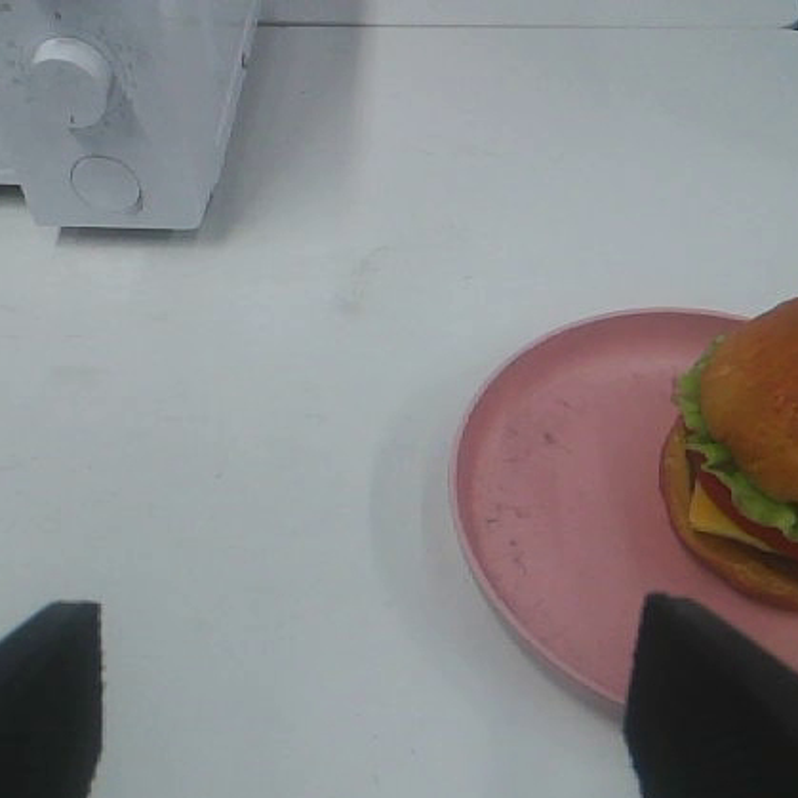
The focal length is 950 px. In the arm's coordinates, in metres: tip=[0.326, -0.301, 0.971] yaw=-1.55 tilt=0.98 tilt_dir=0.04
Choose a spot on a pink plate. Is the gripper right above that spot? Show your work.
Pink plate: pixel (555, 478)
Where the gripper would land: below the picture
Gap right in the picture ≈ 0.084 m
Gap up in the picture ≈ 0.177 m
Picture right, in the arm's axes = (cos(yaw), sin(yaw)) = (cos(-1.55), sin(-1.55)) = (0.021, -1.000)
Picture up, in the arm's axes = (-sin(yaw), cos(yaw)) = (1.000, 0.021)
Move = gap right * picture right + gap up * picture up = 0.084 * (0.021, -1.000) + 0.177 * (1.000, 0.021) = (0.179, -0.080) m
Goal = tip + move = (0.326, -0.301) + (0.179, -0.080) = (0.505, -0.381) m
Distance to move = sqrt(0.179^2 + (-0.080)^2) = 0.196 m
Lined up (within 0.02 m)? 0.196 >= 0.02, so no
